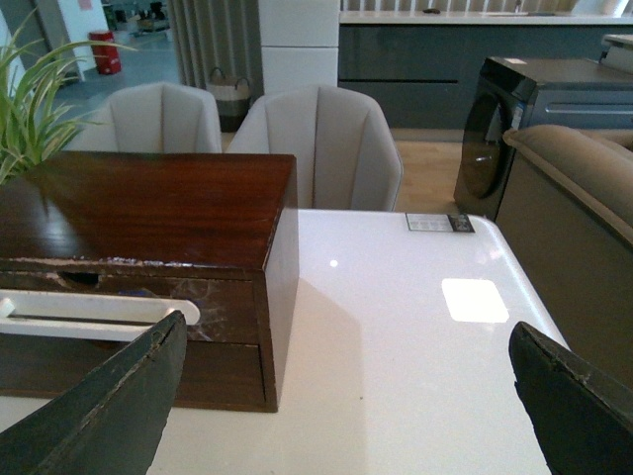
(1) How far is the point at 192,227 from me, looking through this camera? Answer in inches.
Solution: 15.3
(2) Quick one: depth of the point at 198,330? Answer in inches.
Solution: 15.0
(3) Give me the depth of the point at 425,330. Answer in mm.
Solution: 585
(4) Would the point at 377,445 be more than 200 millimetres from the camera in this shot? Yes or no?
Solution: Yes.
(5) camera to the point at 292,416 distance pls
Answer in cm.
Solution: 45.7
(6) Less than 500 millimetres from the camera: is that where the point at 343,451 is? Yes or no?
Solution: Yes.
